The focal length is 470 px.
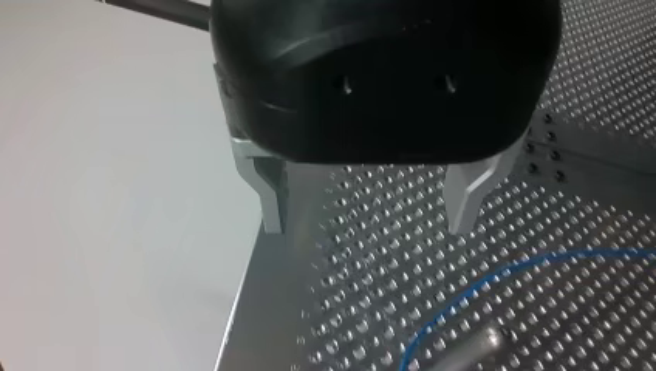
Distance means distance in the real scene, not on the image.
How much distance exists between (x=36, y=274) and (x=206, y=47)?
32.1 centimetres

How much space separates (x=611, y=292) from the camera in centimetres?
42.2

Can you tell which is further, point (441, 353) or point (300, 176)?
point (300, 176)

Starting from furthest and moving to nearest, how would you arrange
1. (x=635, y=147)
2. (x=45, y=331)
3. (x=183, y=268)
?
(x=635, y=147), (x=183, y=268), (x=45, y=331)

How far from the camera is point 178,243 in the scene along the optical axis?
36.2 centimetres

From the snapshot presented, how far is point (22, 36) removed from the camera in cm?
48.2

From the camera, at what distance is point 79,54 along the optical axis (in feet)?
1.590

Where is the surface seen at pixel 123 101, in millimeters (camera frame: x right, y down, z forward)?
(-202, -95, 453)

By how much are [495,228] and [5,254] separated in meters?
0.393

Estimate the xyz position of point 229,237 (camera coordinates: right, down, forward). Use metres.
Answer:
(-0.083, 0.030, 0.376)

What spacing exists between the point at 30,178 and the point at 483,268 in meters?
0.378

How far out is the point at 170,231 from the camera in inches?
14.45

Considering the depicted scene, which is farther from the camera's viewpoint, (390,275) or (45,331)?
(390,275)

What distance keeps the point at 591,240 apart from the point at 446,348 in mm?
206

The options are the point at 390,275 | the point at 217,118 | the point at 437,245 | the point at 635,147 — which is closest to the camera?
the point at 390,275

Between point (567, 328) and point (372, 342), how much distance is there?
17.1 centimetres

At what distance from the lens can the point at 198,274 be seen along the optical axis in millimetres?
349

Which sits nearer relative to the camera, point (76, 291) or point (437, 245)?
point (76, 291)

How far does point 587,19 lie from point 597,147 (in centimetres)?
30.8

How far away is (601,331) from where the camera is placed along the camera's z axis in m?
0.396

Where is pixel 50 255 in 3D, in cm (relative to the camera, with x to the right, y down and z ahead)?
(-19.9, 3.9, 33.2)

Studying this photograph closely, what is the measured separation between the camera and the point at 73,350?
11.75 inches

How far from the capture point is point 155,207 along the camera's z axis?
37.8 cm
